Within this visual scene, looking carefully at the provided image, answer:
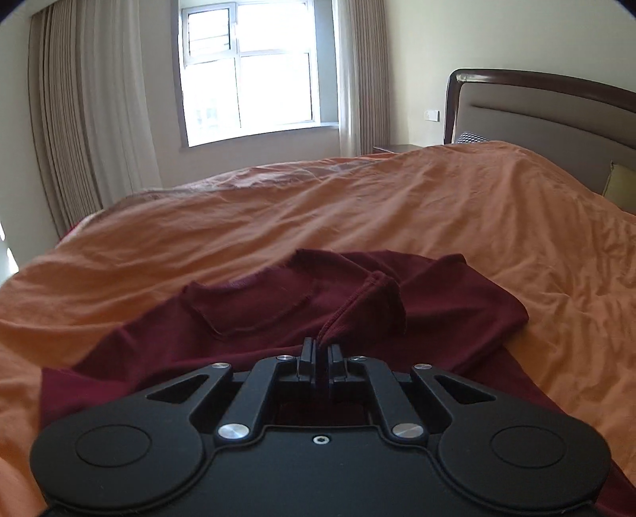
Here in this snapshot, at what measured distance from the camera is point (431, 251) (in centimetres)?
41.9

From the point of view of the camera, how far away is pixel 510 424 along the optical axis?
0.056 meters

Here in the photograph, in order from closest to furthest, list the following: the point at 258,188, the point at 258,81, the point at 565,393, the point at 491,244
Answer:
the point at 565,393 → the point at 491,244 → the point at 258,188 → the point at 258,81

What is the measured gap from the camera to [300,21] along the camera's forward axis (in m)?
2.417

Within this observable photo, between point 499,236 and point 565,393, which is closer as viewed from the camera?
point 565,393

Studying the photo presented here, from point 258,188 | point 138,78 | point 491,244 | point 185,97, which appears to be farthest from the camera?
point 185,97

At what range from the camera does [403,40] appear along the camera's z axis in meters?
1.942

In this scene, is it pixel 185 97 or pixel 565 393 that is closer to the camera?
pixel 565 393

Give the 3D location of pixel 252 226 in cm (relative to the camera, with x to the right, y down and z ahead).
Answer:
(-12.4, -8.3, 49.2)

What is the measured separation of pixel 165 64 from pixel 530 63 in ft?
8.621

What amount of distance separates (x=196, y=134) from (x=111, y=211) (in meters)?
2.206

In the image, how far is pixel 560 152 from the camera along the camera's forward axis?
95.5cm

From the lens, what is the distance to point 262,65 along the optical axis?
100.06 inches

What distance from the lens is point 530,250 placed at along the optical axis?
396mm

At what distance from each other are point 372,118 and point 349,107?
0.853ft

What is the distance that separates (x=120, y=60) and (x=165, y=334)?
8.585 feet

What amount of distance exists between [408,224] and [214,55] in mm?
3151

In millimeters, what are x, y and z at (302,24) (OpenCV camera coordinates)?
(-259, -2810, 2442)

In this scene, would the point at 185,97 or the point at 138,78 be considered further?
the point at 185,97

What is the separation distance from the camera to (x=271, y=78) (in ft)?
8.651

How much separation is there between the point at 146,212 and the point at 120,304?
0.227 metres

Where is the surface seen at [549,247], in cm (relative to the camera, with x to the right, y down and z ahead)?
(37.4, -4.6, 39.3)

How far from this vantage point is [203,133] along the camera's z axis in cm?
230.8
